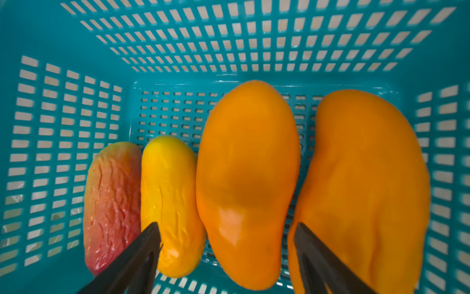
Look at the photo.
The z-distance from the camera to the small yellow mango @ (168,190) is 12.7 centimetres.
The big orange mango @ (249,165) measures 7.1 centimetres across.
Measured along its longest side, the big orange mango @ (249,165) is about 13.4 centimetres.
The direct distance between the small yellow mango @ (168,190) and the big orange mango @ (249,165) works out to 6.8 centimetres.
